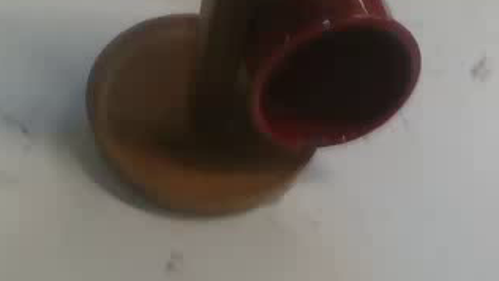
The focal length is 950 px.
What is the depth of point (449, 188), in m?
0.622
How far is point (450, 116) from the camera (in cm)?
65.3
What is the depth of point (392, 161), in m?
0.624
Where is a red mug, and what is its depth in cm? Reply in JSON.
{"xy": [335, 65], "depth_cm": 58.5}
